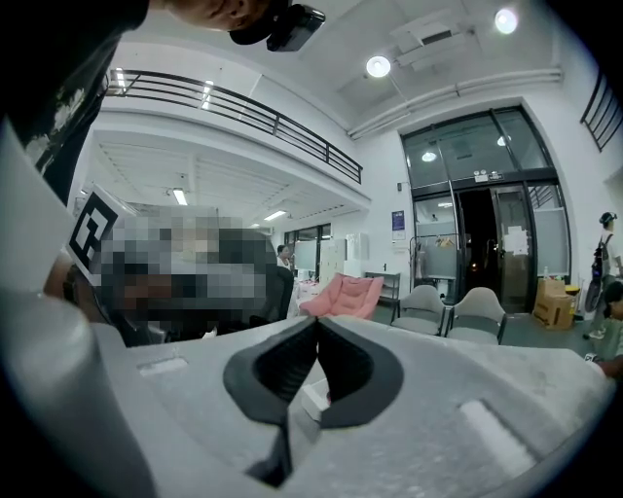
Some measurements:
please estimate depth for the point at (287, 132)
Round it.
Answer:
Approx. 249 cm
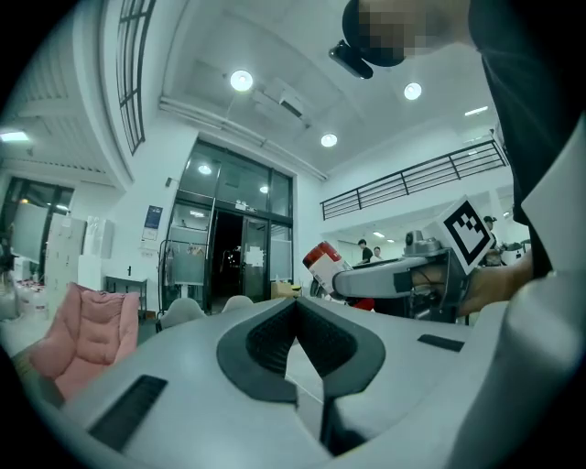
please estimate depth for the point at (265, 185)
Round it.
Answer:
Approx. 471 cm
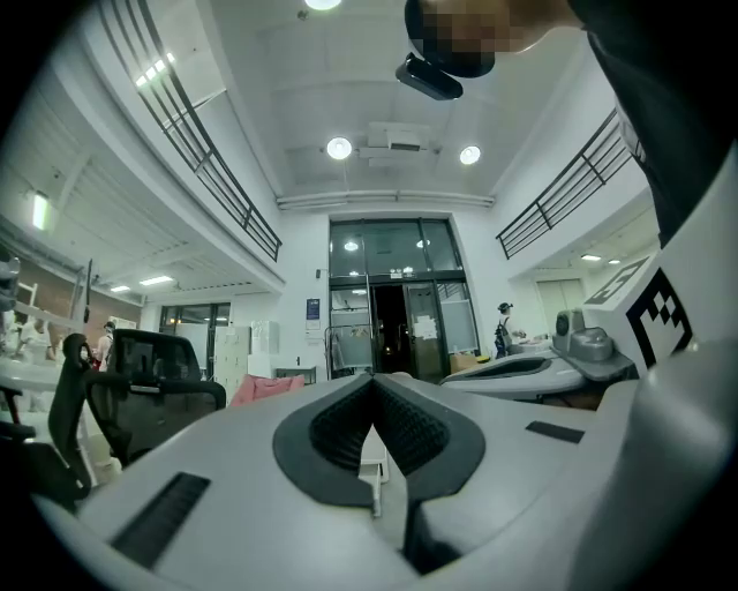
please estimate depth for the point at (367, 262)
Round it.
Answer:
Approx. 458 cm
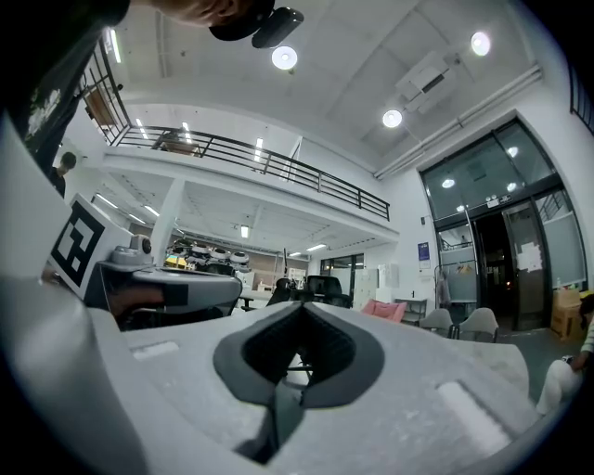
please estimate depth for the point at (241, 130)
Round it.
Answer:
Approx. 470 cm
